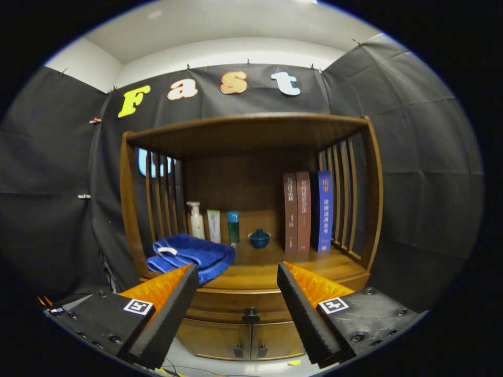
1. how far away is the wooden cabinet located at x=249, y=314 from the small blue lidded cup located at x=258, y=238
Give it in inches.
11.0 in
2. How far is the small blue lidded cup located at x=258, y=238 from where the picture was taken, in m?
0.516 m
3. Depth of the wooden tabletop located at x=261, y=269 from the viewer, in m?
0.378 m
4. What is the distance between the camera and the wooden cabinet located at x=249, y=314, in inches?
10.4 in
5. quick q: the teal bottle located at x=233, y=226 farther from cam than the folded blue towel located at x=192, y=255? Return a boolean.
True
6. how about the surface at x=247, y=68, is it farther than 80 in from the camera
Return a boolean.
False
